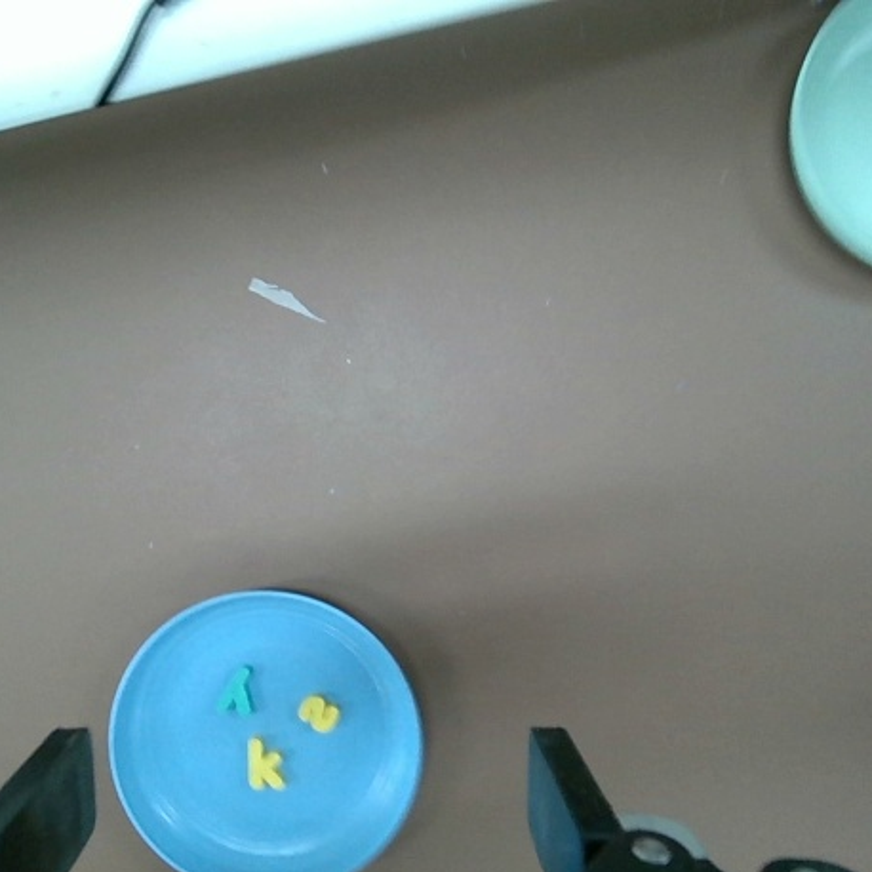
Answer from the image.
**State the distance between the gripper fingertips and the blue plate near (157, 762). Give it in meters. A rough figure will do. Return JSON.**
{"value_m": 0.36}

